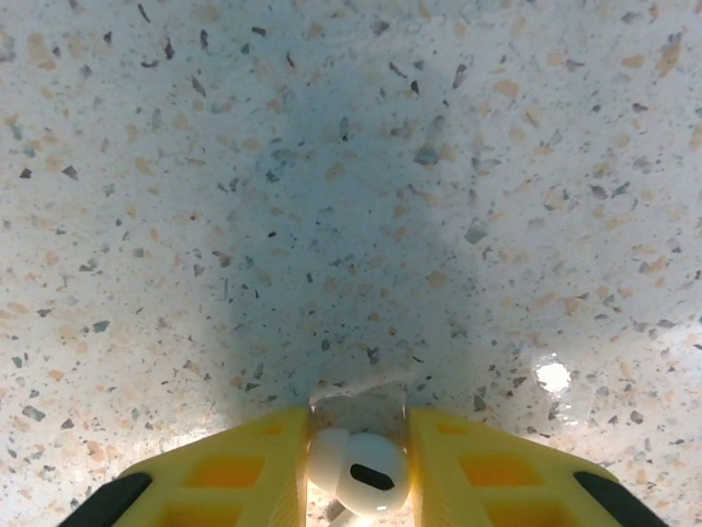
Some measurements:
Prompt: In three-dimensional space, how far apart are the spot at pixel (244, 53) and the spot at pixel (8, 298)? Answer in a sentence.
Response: It comes to 6.9 cm.

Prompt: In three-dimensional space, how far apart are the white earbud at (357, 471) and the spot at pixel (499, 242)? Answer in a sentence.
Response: It comes to 5.1 cm.

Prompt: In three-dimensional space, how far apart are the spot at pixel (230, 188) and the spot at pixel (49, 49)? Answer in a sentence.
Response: It comes to 3.8 cm.

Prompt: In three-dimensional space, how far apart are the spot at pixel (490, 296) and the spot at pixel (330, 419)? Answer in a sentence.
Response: It comes to 4.3 cm.

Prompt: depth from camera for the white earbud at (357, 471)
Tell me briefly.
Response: Roughly 8.1 cm.

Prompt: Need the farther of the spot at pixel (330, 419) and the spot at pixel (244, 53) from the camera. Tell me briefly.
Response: The spot at pixel (330, 419).

